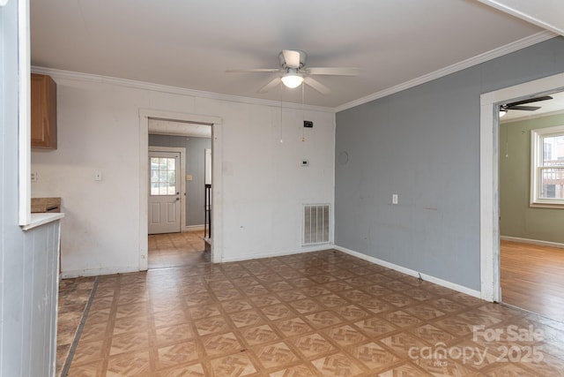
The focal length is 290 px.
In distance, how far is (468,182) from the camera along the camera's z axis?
11.1ft

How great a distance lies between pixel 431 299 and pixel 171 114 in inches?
163

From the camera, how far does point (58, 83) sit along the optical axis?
3.76 metres

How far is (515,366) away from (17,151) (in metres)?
3.10

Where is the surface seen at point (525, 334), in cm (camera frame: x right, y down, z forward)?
(205, 122, 248)

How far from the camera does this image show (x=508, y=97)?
2996 mm

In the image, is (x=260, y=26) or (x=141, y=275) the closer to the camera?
(x=260, y=26)

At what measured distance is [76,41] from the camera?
295 centimetres

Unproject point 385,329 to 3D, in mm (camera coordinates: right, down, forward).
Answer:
(893, 1216, 2543)

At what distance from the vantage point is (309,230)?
17.7 feet

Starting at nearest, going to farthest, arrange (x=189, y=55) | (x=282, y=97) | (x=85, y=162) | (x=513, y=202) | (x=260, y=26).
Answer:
(x=260, y=26) < (x=189, y=55) < (x=85, y=162) < (x=282, y=97) < (x=513, y=202)

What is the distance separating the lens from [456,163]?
350 centimetres

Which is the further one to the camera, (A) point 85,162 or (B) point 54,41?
(A) point 85,162

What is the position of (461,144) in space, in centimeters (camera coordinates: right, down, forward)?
(210, -52, 345)

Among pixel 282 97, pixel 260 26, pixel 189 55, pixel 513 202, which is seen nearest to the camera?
pixel 260 26

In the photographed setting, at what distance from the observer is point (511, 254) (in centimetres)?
522

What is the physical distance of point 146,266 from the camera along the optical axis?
167 inches

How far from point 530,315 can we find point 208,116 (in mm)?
4587

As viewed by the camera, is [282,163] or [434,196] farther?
[282,163]

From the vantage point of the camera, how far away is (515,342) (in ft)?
7.73

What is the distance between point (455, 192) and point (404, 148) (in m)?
0.95

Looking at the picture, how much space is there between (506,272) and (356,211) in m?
2.24

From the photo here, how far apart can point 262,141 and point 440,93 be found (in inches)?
106
